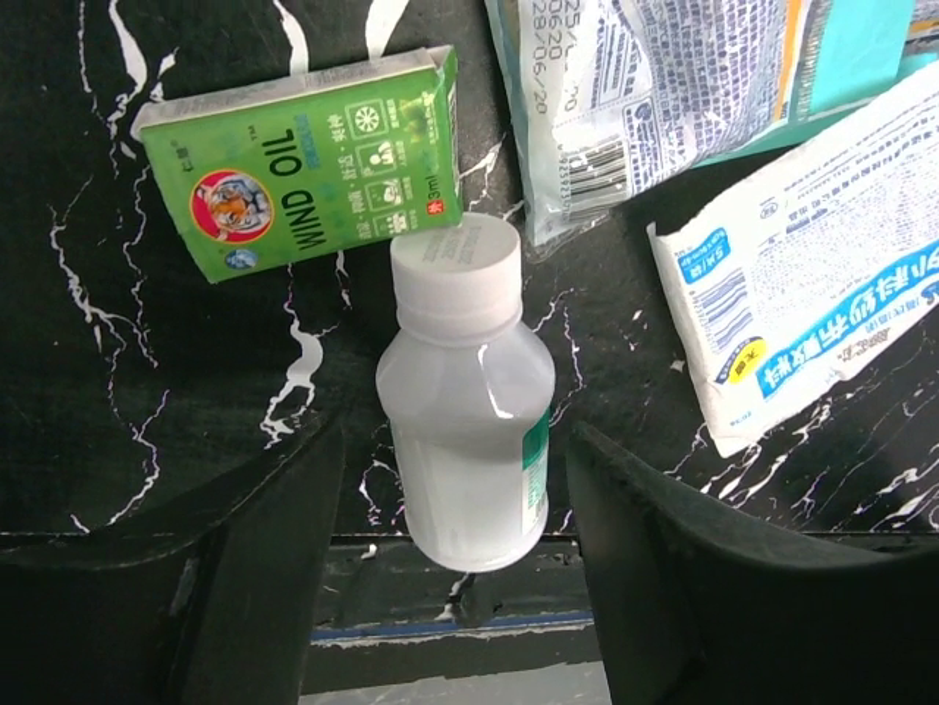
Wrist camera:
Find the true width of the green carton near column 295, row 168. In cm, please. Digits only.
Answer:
3.3
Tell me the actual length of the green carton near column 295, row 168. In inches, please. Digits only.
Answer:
2.2
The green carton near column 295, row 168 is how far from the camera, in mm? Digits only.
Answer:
106
